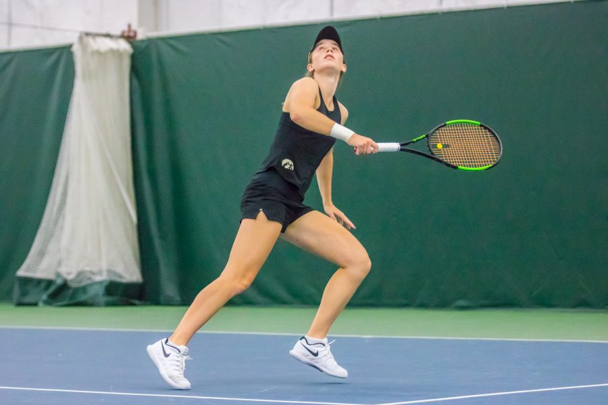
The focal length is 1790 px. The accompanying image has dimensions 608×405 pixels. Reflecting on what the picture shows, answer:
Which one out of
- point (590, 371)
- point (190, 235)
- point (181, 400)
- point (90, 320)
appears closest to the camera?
point (181, 400)

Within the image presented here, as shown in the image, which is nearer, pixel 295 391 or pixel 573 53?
pixel 295 391

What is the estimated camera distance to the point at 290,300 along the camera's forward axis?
1612 centimetres

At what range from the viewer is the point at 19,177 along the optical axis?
1805 centimetres

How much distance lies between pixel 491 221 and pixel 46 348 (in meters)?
5.35

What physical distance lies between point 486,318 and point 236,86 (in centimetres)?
407

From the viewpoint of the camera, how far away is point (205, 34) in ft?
55.5

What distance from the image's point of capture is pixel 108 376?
8375 mm

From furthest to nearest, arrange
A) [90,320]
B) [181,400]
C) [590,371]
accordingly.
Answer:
1. [90,320]
2. [590,371]
3. [181,400]

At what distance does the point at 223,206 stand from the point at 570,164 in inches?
142

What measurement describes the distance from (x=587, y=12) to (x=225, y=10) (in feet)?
19.6

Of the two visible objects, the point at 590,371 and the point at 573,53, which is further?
the point at 573,53

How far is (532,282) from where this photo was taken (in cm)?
1470

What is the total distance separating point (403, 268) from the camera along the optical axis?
15406 millimetres

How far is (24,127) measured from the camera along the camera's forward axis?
1806cm

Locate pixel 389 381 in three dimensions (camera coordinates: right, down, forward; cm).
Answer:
(38, 79, 793)

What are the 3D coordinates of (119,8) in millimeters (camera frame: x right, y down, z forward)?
(-2103, -2211, 20406)

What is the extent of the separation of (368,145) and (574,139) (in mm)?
7532

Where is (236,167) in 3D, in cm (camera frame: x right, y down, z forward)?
(-62, -32, 1661)

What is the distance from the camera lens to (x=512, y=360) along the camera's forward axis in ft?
30.1

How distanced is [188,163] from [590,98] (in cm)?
428

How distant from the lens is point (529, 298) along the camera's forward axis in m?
14.7

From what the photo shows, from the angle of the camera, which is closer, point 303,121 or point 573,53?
point 303,121
